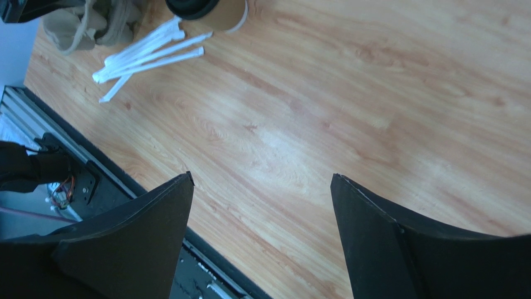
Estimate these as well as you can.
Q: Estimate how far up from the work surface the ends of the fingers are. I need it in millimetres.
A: To bring its tips level with the work surface, the hand must descend 225mm.
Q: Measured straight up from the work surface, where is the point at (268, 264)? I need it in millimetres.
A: Relative to the work surface, the height of the point at (268, 264) is 0mm.
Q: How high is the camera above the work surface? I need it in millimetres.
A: The camera is 360mm above the work surface.
